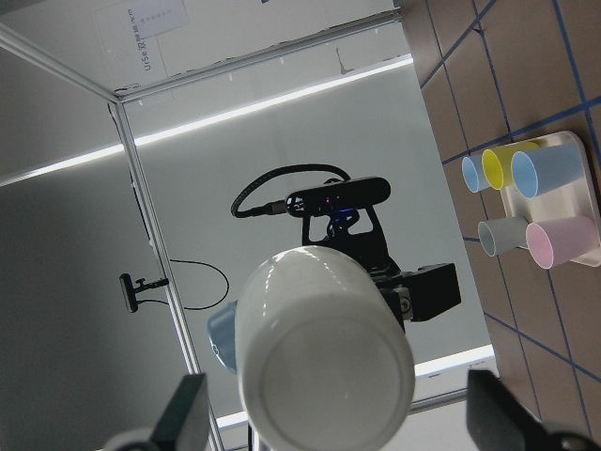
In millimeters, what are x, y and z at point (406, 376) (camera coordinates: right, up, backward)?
(43, -62, -181)

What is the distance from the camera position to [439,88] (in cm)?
117.2

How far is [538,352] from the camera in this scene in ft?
3.345

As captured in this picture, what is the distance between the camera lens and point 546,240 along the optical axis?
2.199 feet

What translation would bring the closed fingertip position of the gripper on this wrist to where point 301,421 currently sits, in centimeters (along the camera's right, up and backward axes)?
(-1.2, -2.3, -1.9)

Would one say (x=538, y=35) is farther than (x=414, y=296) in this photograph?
Yes

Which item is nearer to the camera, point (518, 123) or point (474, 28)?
point (518, 123)

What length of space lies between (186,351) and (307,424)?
1328 mm

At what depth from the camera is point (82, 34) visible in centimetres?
263.6

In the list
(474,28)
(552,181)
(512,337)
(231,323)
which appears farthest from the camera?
(512,337)

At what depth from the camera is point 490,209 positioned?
106.1 cm

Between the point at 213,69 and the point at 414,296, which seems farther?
the point at 213,69

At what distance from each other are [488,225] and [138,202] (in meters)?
1.015

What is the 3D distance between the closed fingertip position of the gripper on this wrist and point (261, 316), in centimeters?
4.1

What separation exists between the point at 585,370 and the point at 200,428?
926 mm

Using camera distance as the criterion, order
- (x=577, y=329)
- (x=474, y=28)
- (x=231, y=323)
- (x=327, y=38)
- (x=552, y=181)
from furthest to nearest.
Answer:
(x=327, y=38) → (x=474, y=28) → (x=577, y=329) → (x=552, y=181) → (x=231, y=323)

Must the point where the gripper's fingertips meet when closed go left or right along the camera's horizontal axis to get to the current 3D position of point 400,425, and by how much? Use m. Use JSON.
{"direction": "right", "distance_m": 0.029}

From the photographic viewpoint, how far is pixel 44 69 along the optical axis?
1007 millimetres

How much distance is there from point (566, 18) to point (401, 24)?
805 millimetres

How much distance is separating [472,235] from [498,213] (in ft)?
0.724

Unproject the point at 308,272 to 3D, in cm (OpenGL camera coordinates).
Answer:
(0.3, -2.2, -20.5)

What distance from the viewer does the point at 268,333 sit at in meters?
0.173

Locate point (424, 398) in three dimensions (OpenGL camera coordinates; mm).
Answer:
(404, -572, -1441)

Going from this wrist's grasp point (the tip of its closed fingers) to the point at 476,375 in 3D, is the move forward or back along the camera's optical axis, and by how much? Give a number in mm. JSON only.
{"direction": "back", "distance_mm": 22}

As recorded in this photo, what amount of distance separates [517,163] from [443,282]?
520mm

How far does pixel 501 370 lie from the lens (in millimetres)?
1322

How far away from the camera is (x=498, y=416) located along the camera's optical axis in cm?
12.1
